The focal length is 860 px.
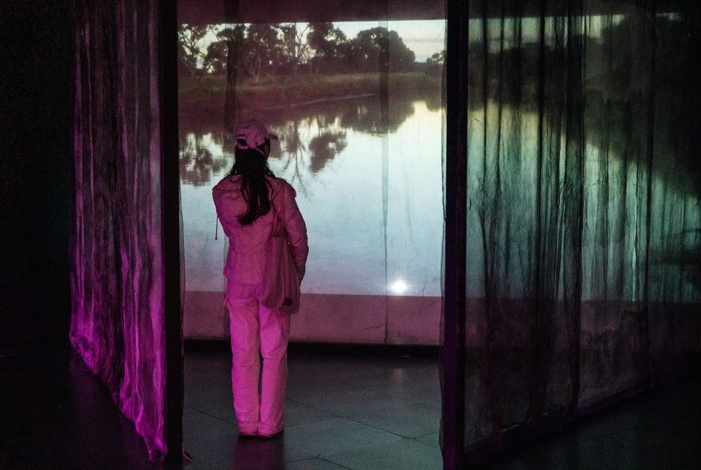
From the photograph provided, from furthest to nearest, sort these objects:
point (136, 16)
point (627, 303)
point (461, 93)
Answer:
point (627, 303) > point (136, 16) > point (461, 93)

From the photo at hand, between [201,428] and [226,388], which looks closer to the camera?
[201,428]

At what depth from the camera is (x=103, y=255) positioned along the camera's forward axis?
17.8 ft

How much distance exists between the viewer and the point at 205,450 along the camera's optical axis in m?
4.10

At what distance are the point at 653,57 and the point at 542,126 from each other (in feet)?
4.73

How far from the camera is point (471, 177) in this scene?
12.1ft

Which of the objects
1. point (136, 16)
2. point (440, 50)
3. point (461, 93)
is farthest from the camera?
point (440, 50)

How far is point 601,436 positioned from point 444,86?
1991 mm

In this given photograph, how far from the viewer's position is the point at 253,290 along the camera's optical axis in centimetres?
422

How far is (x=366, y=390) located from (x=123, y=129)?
6.95 feet

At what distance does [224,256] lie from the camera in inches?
250

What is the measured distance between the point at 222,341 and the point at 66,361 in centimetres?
113

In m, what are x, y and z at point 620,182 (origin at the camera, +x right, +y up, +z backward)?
(1.55, 0.30, -4.94)

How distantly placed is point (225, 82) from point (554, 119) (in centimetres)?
281

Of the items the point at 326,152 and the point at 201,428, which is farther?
the point at 326,152

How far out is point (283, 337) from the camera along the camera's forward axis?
4293 millimetres

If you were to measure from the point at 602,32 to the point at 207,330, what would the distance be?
11.7 ft

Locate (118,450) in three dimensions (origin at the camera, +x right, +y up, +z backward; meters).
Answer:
(-1.11, -1.03, -4.11)

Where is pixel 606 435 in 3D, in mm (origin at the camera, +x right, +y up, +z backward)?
(1304, -1020, -4371)

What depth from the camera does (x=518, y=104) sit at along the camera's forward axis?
3992 mm

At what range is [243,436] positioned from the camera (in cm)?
433

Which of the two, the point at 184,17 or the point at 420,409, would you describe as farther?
the point at 184,17

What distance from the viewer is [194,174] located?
6.36 metres
